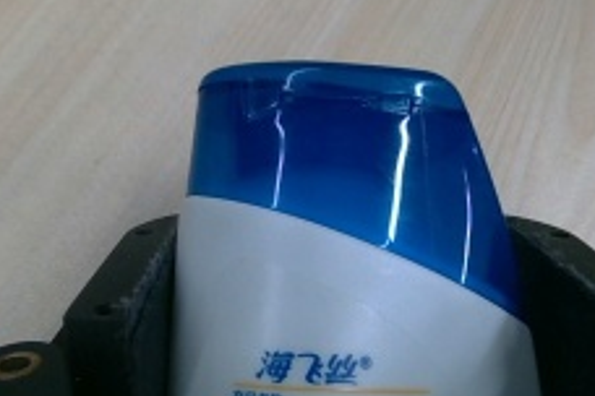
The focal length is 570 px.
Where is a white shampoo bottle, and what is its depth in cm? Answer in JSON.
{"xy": [356, 347], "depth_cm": 7.1}
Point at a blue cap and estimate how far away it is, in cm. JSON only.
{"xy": [356, 168], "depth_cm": 7.5}
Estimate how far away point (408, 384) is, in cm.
7.2
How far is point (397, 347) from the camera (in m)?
0.072
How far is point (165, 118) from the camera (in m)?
0.141
